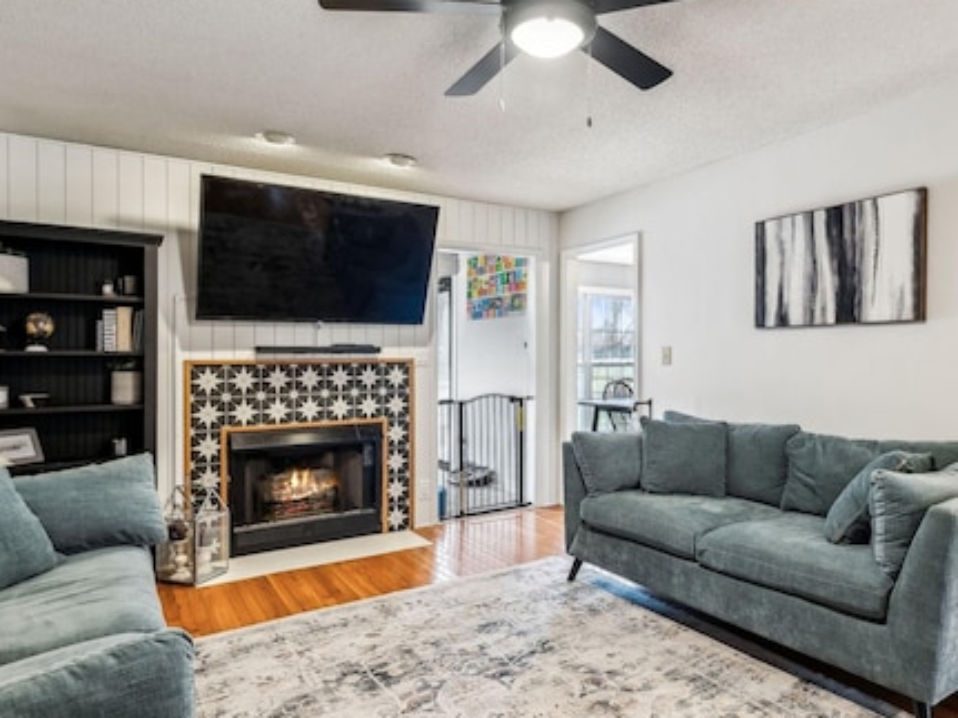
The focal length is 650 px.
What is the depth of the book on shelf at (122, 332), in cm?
362.9
